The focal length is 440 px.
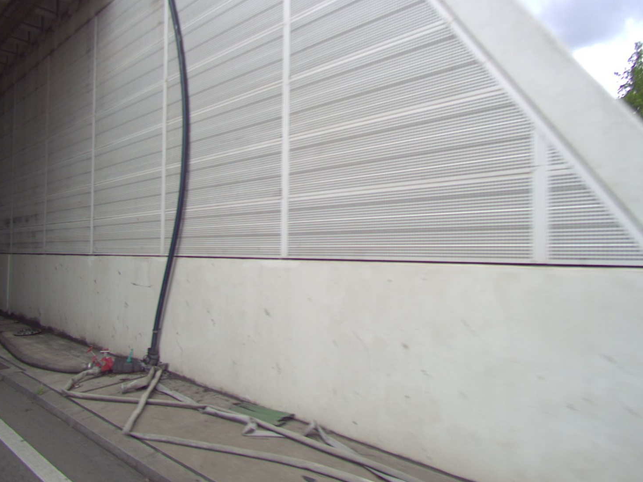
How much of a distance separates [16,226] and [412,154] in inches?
343

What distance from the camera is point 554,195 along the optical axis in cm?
241

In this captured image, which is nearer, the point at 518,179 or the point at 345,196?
the point at 518,179

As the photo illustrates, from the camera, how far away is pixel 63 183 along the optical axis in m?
6.97

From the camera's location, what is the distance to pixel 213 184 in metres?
4.36

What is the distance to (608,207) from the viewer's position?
2.26 m

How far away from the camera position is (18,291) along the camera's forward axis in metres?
8.38

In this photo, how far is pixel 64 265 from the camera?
6798 millimetres

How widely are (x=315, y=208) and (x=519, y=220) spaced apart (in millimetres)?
1534

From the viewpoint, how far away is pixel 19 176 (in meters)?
8.48

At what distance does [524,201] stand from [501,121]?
0.48 m

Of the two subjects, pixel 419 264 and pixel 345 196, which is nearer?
pixel 419 264

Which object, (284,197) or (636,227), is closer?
(636,227)

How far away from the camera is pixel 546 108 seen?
2.44 meters

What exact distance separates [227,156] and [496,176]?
2568 mm

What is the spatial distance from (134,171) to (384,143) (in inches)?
143

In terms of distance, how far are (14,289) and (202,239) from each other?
6.47 meters

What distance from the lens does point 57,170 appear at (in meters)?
7.18

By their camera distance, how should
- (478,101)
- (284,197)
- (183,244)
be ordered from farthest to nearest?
(183,244), (284,197), (478,101)

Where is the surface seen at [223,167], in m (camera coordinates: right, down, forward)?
(-0.96, -0.71, 4.28)

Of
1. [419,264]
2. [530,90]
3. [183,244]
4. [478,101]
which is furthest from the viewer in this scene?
[183,244]

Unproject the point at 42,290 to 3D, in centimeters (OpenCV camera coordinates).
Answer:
(-480, 84, 741)

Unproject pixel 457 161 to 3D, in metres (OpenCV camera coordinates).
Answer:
(0.84, -0.48, 2.75)
